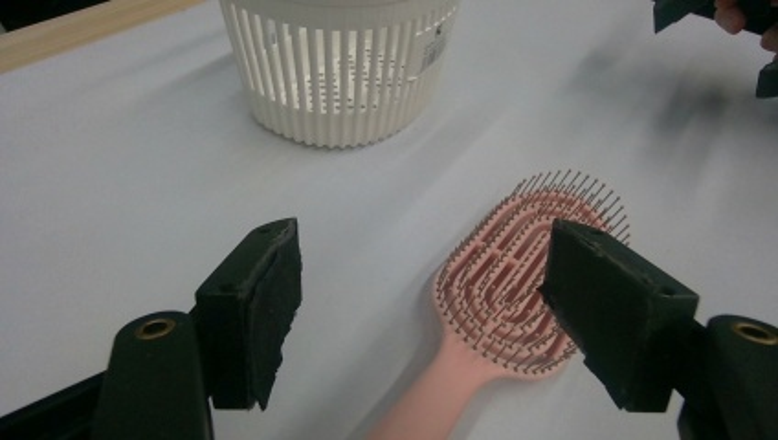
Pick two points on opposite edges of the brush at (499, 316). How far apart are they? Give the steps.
Real size ≈ 7.2 cm
Edge pixels: (433, 285), (574, 351)
Apparent size = √((574 − 433)² + (351 − 285)²) = 156 px
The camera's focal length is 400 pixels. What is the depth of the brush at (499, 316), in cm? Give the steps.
Depth = focal length × real size ÷ apparent size = 400 × 7.2 ÷ 156 = 18.5 cm
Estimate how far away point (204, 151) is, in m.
0.25
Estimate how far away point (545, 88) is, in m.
0.33
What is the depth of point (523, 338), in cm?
18.1
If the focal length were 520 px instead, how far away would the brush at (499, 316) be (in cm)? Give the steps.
Depth = focal length × real size ÷ apparent size = 520 × 7.2 ÷ 156 = 24.0 cm
